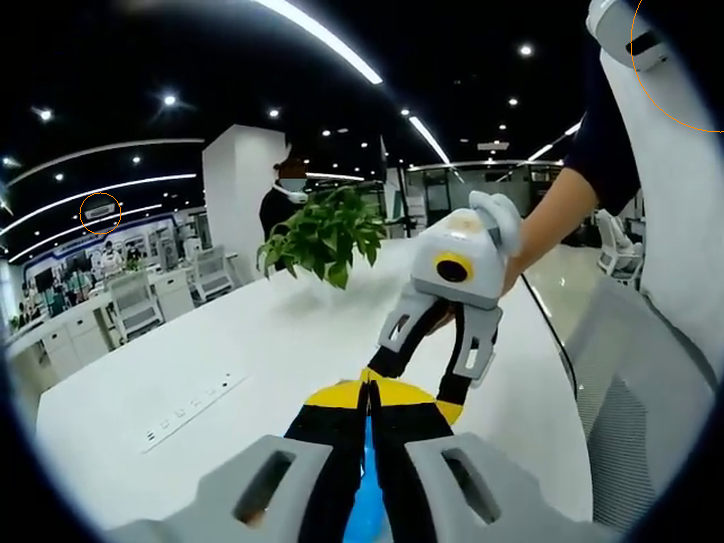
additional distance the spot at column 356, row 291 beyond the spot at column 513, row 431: 0.60 m
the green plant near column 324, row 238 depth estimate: 0.59 m
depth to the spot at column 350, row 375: 0.39 m
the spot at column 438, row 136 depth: 4.49 m
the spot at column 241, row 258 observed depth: 2.90 m
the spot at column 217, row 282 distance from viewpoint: 2.38 m
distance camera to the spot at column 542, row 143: 3.96 m
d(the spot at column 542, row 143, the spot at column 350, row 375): 6.44 m
